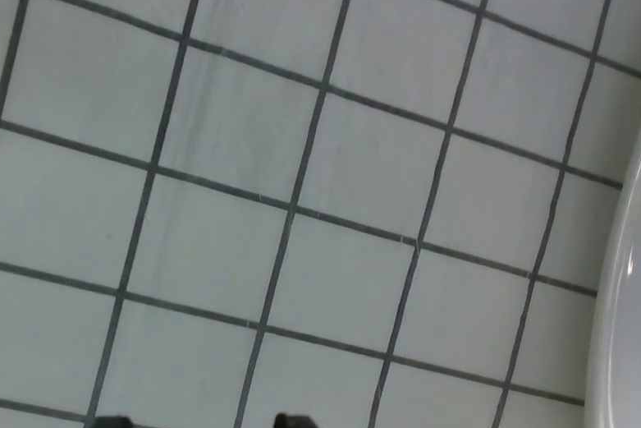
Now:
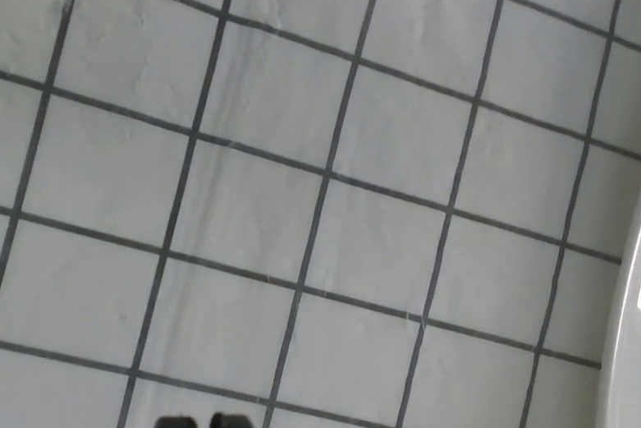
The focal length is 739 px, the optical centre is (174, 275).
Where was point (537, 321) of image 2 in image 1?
[534, 247]
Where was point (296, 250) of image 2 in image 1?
[290, 168]
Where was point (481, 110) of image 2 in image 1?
[485, 22]
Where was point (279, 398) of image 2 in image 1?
[269, 322]
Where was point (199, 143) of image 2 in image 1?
[189, 50]
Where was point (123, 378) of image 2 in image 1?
[110, 299]
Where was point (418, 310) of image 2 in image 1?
[414, 234]
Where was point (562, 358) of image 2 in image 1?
[557, 285]
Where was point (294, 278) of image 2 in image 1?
[287, 197]
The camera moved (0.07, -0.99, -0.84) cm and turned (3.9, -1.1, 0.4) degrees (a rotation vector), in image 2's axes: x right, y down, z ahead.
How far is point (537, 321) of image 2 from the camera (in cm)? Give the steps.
Match in image 1: (534, 247)
Lens distortion: small
Corrected for the turn = (534, 247) rotated by (-3.9, 1.1, -0.4) degrees = (552, 295)
Disparity in y = 295 − 321 = -26 px
Pixels from centre = 295 − 275 = 20 px
Depth = (focal length × move down − pixels from centre × move ahead) / disparity = (739 × (-0.99) − 20 × (-0.84)) / (-26) = (-731.61 − (-16.8)) / (-26) = -714.81 / (-26) = 27.5 cm
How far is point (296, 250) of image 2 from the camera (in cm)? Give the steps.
Match in image 1: (290, 168)
Lens distortion: small
Corrected for the turn = (290, 168) rotated by (-3.9, 1.1, -0.4) degrees = (303, 218)
Disparity in y = 218 − 250 = -32 px
Pixels from centre = 218 − 275 = -57 px
Depth = (focal length × move down − pixels from centre × move ahead) / disparity = (739 × (-0.99) − (-57) × (-0.84)) / (-32) = (-731.61 − 47.88) / (-32) = -779.49 / (-32) = 24.4 cm
